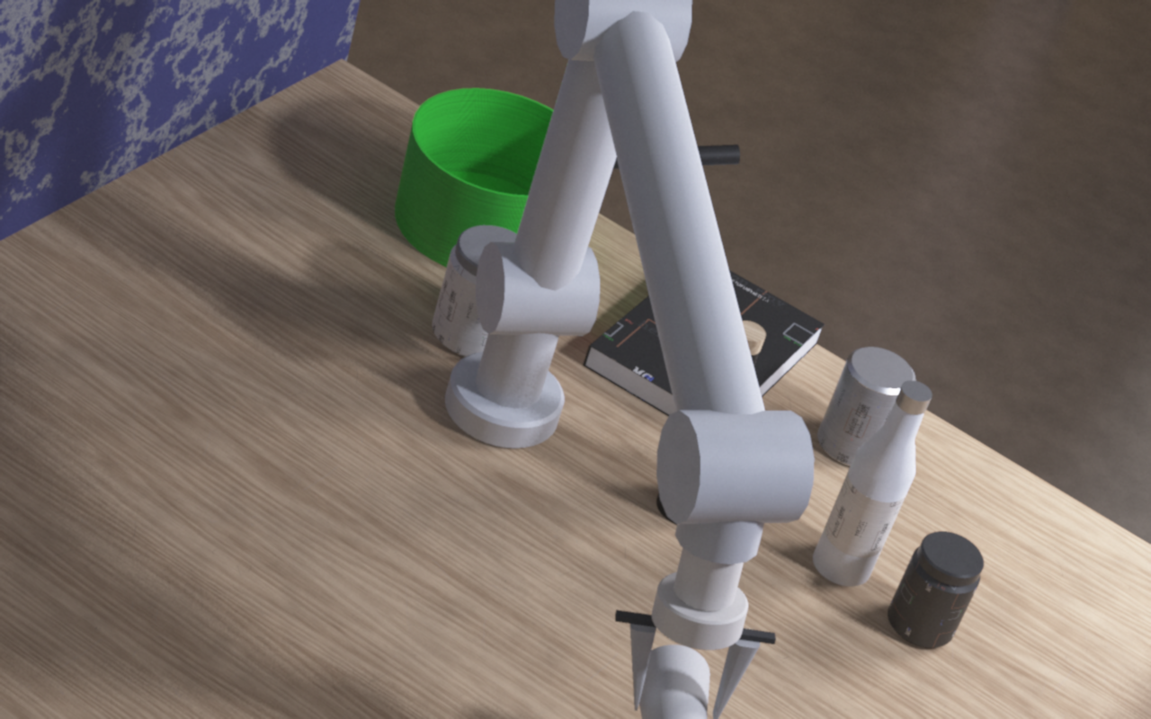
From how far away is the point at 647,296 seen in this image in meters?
2.677

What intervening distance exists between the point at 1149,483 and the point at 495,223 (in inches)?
60.72

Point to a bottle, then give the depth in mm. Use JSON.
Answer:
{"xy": [872, 492], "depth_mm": 2358}

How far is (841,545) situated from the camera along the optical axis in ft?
7.892

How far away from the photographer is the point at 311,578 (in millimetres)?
2261

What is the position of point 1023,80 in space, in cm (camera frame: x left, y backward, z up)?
(-84.7, -466.4, 52.7)

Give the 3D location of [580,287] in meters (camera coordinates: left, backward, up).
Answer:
(-0.005, -2.381, 0.070)

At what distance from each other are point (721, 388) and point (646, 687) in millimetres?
288

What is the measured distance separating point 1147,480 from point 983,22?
132.2cm

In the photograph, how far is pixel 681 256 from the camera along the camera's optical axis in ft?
6.656

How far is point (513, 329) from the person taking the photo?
2.383 meters

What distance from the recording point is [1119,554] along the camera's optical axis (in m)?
2.575

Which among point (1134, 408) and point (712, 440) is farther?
point (1134, 408)

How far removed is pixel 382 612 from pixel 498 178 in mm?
726

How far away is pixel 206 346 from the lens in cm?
247.6

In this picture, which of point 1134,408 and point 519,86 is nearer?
point 1134,408

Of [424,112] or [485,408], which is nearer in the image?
[485,408]

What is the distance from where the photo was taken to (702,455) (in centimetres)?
190.5
